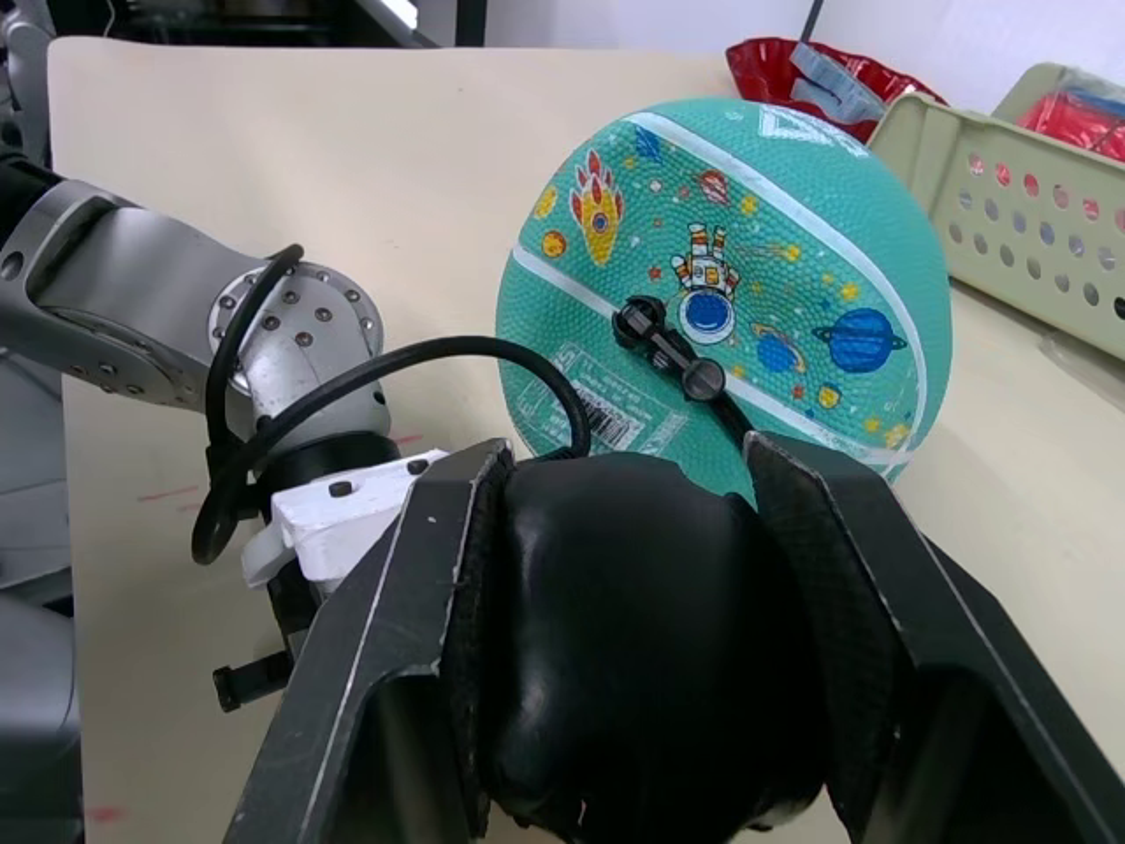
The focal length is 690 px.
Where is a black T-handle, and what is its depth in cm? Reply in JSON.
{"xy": [633, 651], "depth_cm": 6.9}
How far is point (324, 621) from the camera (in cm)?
6.3
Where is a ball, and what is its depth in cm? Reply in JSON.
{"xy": [739, 262], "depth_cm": 21.8}
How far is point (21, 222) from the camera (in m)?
0.21
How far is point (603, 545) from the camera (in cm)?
7.5
